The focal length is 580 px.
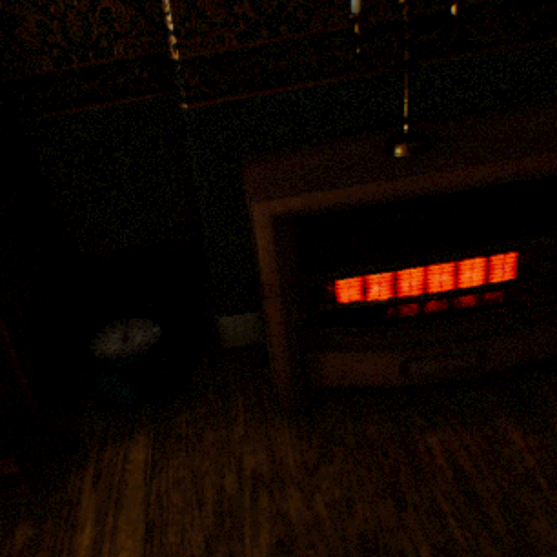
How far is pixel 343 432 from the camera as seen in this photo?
85.7 inches

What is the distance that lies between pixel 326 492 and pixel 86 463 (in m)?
0.90

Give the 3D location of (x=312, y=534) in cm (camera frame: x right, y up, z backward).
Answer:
(9, -78, -181)

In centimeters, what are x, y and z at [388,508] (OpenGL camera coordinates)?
(32, -72, -188)

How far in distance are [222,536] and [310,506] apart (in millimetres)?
294

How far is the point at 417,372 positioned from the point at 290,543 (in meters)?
0.77

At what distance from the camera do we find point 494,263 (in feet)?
7.39

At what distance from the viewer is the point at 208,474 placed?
2044 mm

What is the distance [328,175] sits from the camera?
1933 millimetres

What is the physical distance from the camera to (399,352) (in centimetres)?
215

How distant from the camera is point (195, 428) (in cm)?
225

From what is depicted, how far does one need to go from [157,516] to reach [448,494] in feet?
3.06

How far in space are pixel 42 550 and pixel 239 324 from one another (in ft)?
4.02

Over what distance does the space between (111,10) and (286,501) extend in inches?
77.3

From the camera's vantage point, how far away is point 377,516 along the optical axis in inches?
73.2

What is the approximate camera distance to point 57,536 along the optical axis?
1.85 meters

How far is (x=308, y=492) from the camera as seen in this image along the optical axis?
1952mm

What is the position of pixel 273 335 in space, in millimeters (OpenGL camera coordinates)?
(-31, -203, -2066)
